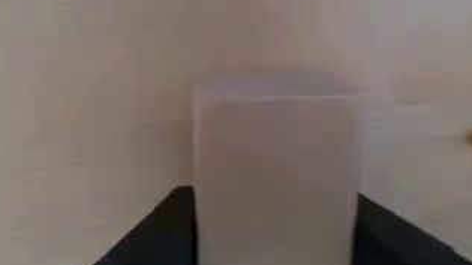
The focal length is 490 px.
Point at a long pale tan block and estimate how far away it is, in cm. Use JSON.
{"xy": [274, 119], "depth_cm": 8.2}
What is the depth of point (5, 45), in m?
0.098
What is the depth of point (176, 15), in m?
0.100
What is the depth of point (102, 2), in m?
0.098
